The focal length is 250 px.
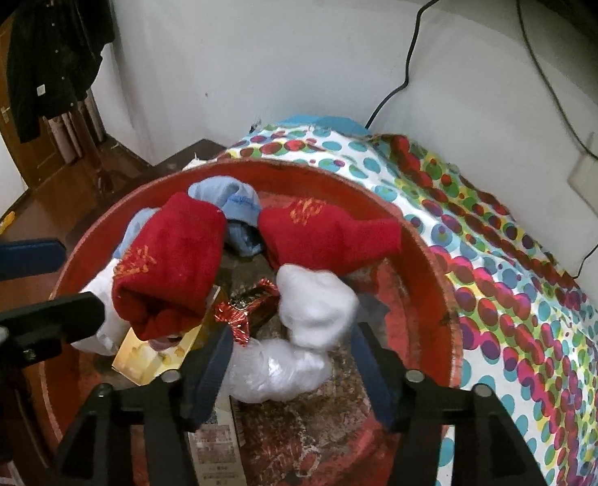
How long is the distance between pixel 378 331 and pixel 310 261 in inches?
2.96

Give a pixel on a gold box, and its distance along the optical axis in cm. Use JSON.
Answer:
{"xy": [146, 353], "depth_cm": 12.6}

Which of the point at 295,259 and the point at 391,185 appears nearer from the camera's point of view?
the point at 295,259

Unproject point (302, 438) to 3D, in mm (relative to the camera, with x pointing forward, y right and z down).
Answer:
(125, 3, 125)

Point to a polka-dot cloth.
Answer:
[516, 272]

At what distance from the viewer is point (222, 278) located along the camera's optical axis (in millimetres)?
200

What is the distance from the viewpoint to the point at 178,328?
0.426 feet

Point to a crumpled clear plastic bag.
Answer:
[276, 369]

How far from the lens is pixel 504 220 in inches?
10.16

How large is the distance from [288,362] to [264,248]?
11.3 cm

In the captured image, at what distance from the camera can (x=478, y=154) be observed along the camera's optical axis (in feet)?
0.843

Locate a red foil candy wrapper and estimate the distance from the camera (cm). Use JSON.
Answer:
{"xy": [248, 308], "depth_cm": 14.4}

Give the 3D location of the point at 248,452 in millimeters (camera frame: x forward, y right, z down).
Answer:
(116, -32, 134)

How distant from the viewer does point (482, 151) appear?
0.250m

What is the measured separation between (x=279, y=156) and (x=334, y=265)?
0.166m

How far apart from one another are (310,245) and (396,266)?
0.088 m

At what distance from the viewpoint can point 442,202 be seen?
0.924 feet

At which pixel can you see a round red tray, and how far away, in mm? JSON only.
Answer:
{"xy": [431, 267], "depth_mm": 170}

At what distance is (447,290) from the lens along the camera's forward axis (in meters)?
0.156

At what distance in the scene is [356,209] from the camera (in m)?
0.230

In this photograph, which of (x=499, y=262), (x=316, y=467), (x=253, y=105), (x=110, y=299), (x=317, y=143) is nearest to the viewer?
(x=316, y=467)

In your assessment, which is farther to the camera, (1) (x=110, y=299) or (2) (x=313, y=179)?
(2) (x=313, y=179)
